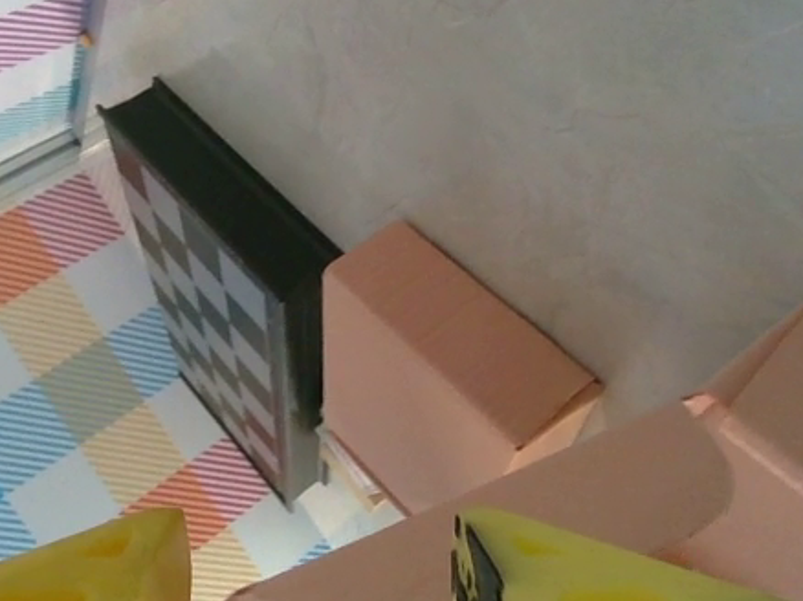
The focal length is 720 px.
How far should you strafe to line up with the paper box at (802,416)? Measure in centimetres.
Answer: right: 10.1 cm
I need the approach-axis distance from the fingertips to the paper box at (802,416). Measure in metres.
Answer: 0.052 m
